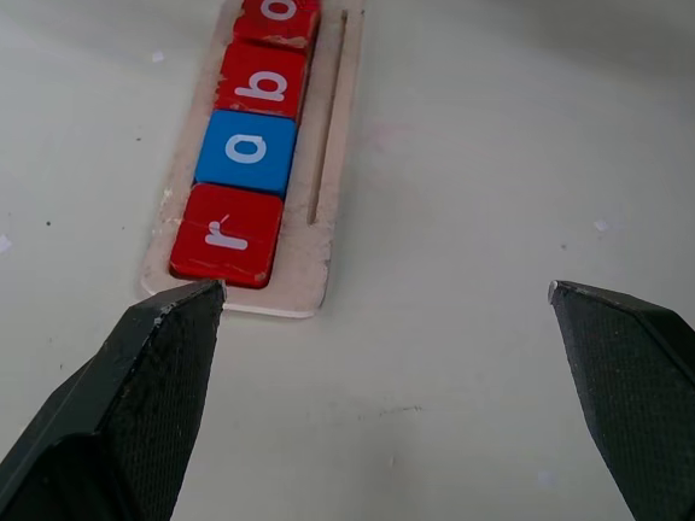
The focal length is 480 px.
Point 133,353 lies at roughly 6.6 centimeters from the camera.
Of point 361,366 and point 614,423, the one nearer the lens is point 614,423.
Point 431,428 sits 14.6 centimeters from the camera.
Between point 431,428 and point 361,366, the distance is 2.9 centimeters.
